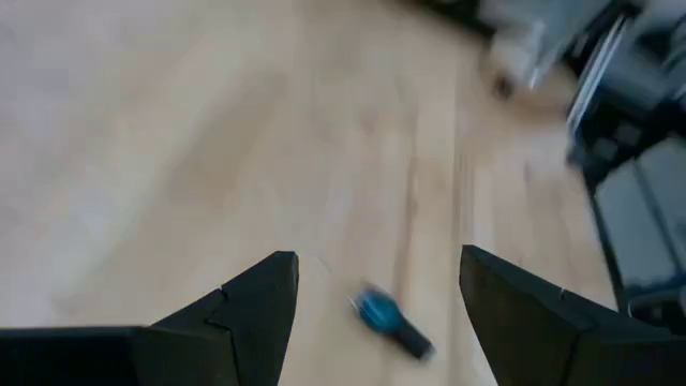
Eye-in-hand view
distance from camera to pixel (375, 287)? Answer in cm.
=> 25.5
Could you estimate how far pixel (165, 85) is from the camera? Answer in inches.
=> 11.5
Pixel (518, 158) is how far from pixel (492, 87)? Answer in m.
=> 0.121
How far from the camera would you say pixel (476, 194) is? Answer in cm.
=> 35.1
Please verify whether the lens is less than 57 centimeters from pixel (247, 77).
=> Yep.
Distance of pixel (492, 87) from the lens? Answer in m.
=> 0.476
